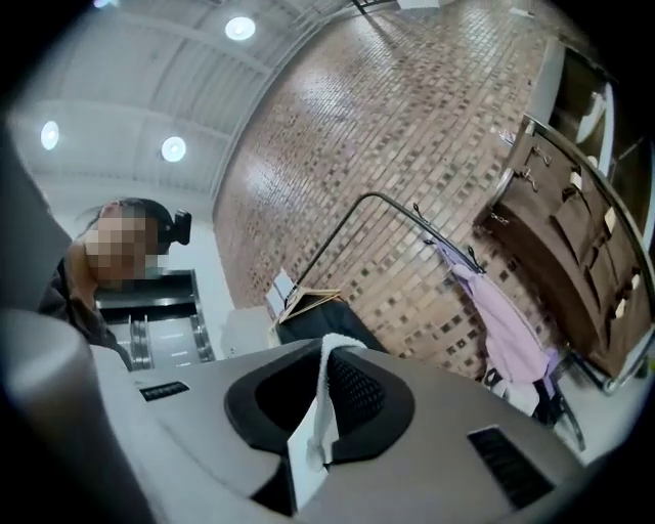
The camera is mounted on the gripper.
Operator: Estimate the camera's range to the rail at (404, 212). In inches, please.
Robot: 24.4 in
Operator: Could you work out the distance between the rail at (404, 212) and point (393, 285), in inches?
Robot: 16.7 in
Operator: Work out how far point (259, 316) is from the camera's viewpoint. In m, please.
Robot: 1.511 m
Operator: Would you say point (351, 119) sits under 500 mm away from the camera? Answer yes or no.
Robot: No
